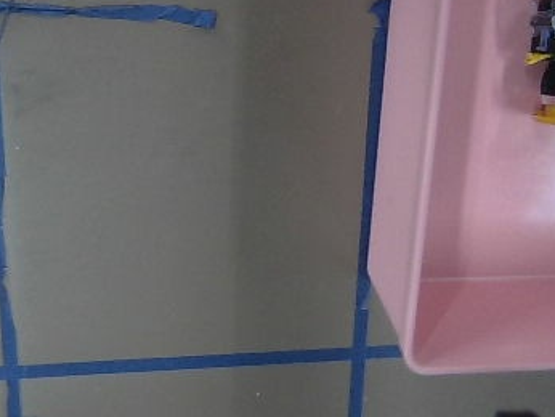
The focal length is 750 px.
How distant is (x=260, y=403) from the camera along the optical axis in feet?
1.741

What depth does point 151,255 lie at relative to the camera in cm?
48.1

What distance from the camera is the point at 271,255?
496 millimetres

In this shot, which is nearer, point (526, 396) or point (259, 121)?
point (259, 121)

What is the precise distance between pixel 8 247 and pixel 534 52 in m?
0.348

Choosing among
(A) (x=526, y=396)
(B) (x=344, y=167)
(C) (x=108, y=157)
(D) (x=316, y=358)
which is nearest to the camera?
(C) (x=108, y=157)

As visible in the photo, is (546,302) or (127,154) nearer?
(127,154)

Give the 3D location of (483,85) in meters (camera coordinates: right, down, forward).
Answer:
(0.129, -0.078, 0.481)

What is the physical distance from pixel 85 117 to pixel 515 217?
290 mm

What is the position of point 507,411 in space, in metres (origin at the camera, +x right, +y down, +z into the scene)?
(0.166, 0.147, 0.569)

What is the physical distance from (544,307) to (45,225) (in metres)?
0.319

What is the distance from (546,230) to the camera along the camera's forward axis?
522mm

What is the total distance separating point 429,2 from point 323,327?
23.7 centimetres

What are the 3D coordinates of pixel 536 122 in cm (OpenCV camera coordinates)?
(16.6, -5.6, 49.5)

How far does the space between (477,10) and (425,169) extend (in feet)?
0.449

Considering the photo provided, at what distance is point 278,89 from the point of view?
459 mm

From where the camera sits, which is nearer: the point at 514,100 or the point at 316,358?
the point at 514,100

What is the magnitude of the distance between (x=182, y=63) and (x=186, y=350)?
195 mm

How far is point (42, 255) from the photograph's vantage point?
0.467m

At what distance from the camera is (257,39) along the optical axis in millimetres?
447

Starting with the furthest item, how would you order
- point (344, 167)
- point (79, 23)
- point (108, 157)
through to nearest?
1. point (344, 167)
2. point (108, 157)
3. point (79, 23)

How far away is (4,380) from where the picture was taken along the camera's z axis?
1.610ft

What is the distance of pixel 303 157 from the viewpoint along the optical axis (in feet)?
1.566
